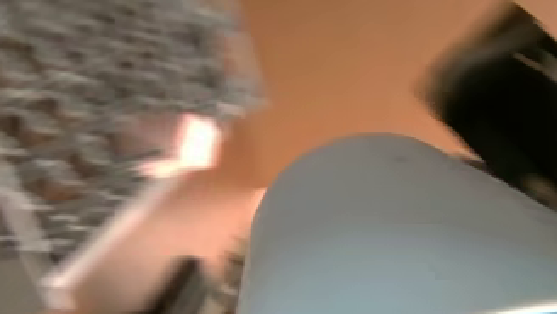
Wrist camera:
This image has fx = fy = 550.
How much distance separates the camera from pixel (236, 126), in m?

0.959m

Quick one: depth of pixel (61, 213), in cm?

48.8cm

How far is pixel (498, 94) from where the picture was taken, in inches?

11.3in

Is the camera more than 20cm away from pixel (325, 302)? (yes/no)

no

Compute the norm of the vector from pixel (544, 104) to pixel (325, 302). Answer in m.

0.249m

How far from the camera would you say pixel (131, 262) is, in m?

0.596m

